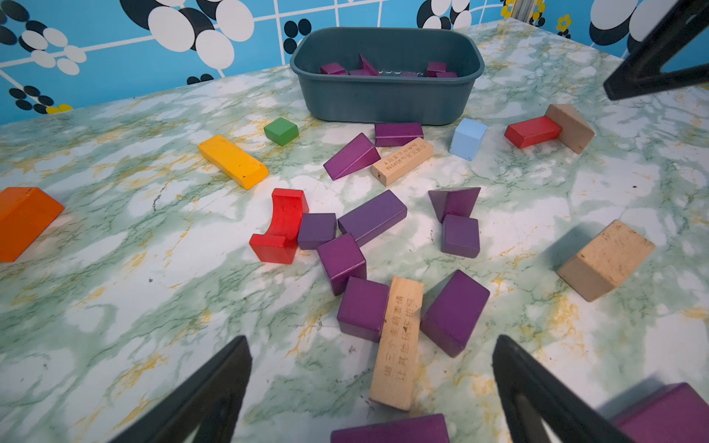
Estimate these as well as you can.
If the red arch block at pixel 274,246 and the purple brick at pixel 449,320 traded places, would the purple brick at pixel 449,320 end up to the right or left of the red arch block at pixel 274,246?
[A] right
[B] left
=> B
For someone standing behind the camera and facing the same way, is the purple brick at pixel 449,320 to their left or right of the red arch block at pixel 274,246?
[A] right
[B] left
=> A
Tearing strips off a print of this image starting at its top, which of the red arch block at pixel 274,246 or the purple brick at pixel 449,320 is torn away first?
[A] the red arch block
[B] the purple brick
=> A
